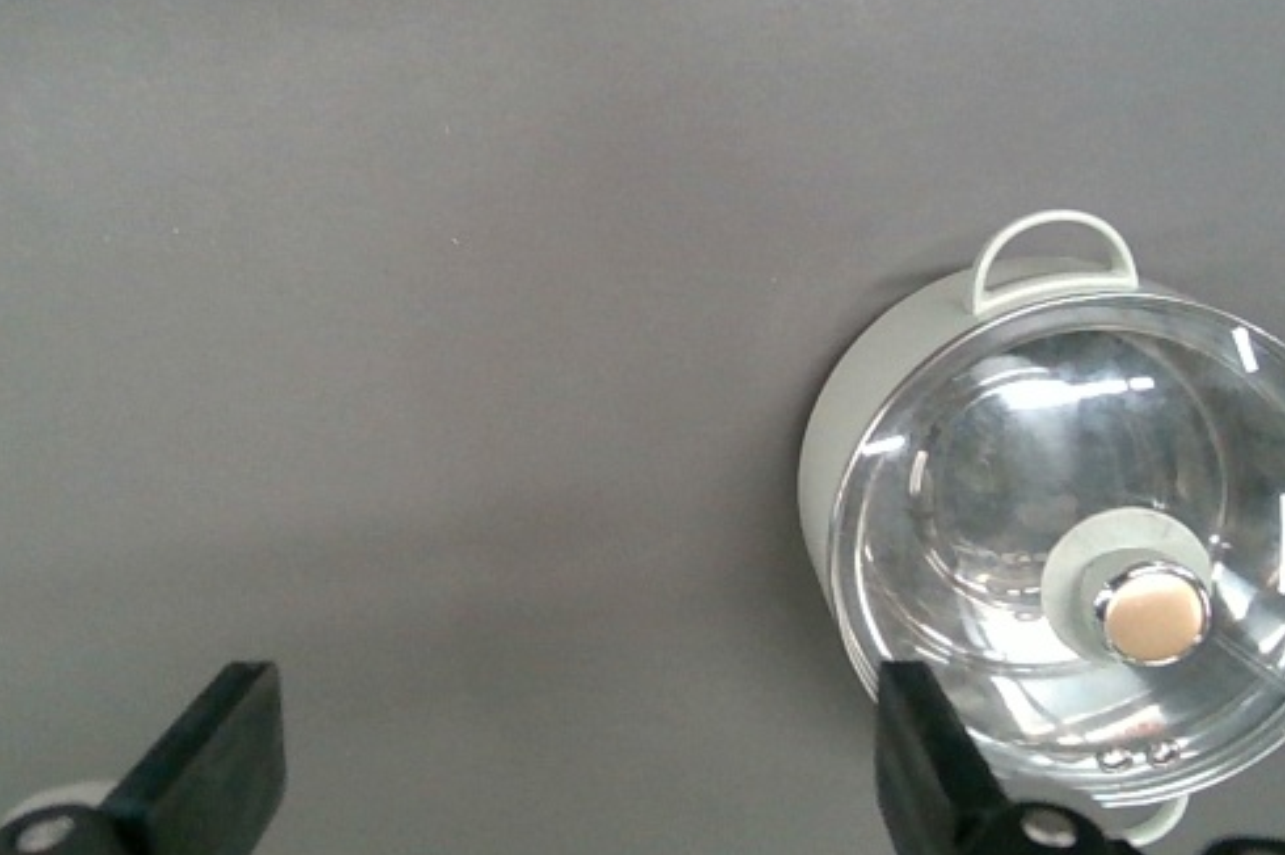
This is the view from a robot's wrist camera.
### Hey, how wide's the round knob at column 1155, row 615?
Roughly 4.1 cm.

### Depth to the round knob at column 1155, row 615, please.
Roughly 39.2 cm.

